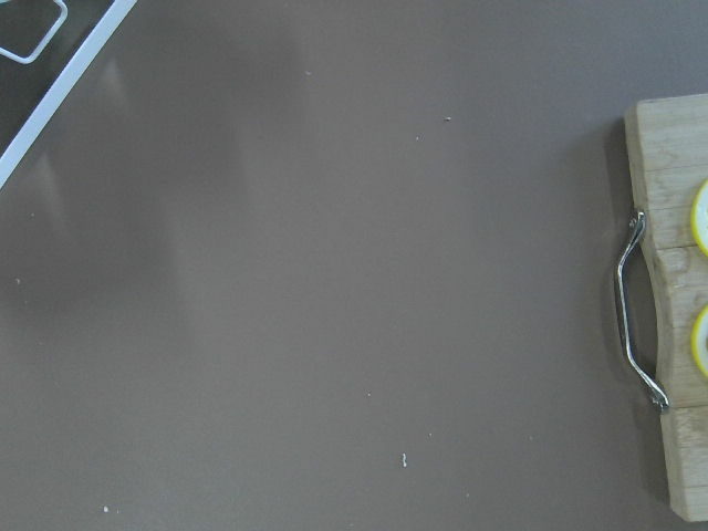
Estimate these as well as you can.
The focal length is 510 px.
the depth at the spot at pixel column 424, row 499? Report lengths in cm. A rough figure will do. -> around 31 cm
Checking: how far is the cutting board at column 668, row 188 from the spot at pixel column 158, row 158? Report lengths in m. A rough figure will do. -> around 0.31 m
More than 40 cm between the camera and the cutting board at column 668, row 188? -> no
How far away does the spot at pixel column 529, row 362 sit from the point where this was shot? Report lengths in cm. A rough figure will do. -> around 31 cm
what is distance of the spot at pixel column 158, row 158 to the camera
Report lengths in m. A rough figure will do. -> around 0.33 m
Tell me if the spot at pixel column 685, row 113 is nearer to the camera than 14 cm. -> no
